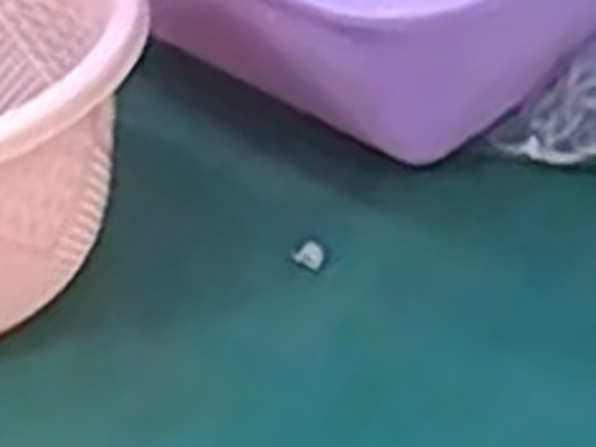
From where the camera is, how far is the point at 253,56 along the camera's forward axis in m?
0.53

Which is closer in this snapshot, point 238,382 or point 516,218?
point 238,382

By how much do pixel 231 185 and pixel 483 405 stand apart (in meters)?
0.12

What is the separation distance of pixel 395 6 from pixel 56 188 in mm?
110

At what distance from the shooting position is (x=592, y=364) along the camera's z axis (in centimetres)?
44.8

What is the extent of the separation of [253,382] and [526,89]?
147 millimetres

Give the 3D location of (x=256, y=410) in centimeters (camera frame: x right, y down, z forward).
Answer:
(-1.2, 5.2, 44.5)

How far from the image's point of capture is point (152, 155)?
1.727 ft

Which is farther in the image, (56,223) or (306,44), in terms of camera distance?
(306,44)

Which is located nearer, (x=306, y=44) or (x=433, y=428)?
(x=433, y=428)

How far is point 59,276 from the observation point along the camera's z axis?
475 millimetres

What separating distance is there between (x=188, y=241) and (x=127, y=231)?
2.0cm

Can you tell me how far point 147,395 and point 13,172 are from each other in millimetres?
77

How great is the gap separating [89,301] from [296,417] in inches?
3.20

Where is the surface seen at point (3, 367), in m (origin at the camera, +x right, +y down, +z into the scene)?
(-0.086, 0.042, 0.463)

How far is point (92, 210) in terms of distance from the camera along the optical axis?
0.47 m

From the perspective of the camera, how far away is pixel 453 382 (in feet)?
1.46

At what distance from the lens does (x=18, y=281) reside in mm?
458

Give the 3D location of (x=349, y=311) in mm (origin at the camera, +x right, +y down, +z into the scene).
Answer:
(15, 26, 473)

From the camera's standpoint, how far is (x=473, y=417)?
1.423 feet

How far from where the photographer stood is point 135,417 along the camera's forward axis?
447 mm
